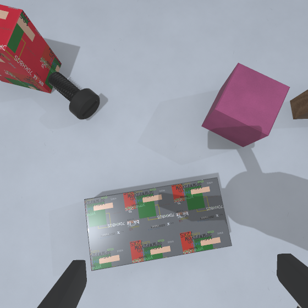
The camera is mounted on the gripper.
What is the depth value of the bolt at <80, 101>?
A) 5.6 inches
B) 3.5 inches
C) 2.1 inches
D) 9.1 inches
D
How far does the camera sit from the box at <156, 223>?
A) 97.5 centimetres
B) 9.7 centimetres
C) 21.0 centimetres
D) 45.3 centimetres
C
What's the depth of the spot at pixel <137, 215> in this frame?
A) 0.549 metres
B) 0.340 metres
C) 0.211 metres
C
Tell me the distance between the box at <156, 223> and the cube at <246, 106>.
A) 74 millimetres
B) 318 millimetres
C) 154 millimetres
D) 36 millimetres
C
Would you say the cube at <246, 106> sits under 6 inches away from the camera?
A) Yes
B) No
B
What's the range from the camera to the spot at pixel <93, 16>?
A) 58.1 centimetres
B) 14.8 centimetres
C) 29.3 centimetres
C
